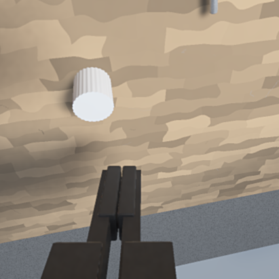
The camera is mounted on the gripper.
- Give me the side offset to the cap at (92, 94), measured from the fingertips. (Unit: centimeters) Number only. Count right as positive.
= -1.5
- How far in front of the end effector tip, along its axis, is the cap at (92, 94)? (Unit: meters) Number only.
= 0.020
